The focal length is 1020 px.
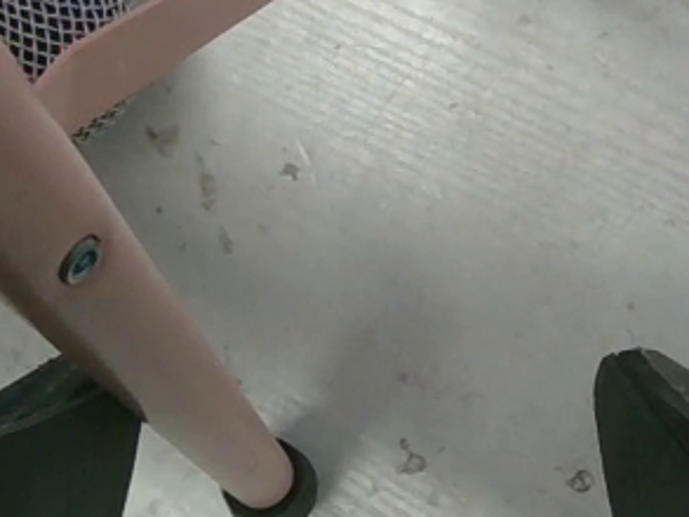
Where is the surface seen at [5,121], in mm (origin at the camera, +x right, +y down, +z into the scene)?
(-24, -10, 73)

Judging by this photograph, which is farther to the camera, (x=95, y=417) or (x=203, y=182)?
(x=203, y=182)

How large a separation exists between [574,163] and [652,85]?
0.023 metres

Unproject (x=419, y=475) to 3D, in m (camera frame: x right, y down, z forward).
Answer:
(0.017, 0.048, 0.228)

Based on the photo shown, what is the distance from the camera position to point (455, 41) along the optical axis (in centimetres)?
22.7

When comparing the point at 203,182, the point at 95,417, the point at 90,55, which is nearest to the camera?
the point at 90,55

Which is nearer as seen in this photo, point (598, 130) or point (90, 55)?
point (90, 55)

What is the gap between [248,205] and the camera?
239 millimetres

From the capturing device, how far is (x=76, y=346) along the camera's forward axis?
0.105 metres

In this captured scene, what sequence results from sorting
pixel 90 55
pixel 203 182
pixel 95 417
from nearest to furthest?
1. pixel 90 55
2. pixel 95 417
3. pixel 203 182

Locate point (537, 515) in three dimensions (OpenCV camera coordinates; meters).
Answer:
(0.042, 0.056, 0.222)

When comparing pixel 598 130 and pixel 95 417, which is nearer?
pixel 95 417

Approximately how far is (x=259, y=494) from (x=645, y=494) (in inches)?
3.99

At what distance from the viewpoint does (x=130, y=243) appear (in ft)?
0.321

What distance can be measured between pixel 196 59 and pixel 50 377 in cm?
13.0

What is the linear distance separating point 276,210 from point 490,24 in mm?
64

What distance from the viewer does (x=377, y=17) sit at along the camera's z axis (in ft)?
0.759

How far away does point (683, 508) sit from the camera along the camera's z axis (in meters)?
0.110

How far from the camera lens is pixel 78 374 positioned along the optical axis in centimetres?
12.4

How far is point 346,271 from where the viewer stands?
0.233 metres

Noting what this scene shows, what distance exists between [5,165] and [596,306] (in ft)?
0.539

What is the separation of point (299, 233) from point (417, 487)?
63 mm

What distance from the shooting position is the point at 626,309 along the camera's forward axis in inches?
8.54
